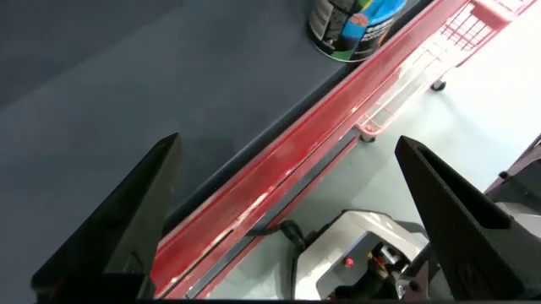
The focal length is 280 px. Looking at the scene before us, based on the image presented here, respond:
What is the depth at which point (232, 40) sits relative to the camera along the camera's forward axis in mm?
227

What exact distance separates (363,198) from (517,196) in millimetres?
837

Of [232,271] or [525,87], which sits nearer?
[232,271]

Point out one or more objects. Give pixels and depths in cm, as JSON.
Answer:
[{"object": "cart", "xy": [473, 21], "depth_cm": 62.6}]

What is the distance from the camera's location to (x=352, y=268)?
0.890 meters

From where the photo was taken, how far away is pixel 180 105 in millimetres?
203

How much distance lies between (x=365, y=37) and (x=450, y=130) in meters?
1.384

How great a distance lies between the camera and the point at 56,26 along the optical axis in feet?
0.719

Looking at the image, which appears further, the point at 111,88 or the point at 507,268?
the point at 111,88

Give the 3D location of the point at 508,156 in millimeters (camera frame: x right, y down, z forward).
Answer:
(1154, -6, 1322)

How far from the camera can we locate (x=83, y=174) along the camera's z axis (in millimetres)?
180

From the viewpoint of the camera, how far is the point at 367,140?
1.226 m

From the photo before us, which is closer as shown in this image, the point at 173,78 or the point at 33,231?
the point at 33,231

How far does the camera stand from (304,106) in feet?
0.698

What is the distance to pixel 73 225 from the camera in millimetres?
168

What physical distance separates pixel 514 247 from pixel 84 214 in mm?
204

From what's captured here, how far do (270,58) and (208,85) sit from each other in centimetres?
5.5

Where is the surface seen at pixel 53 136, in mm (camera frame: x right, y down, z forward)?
(-146, -15, 187)
